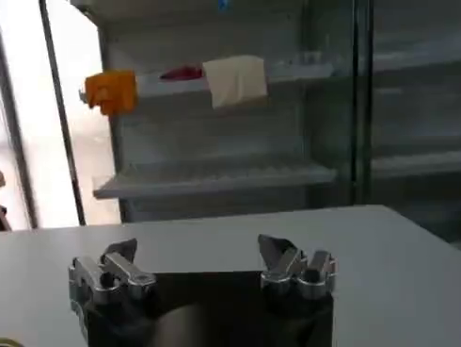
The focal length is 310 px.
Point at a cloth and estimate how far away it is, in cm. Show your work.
Pixel: (235, 74)
Edge pixels: (209, 85), (264, 74)
Span in pixels = √((264 - 209)² + (85 - 74)²) = 56 px
Real span ≈ 19.2 cm
Distance from the camera = focal length · real span / span in pixels = 310 · 19.2 / 56 = 106.3 cm
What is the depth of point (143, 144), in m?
1.53
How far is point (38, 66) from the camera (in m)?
1.74
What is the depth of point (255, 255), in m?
0.46
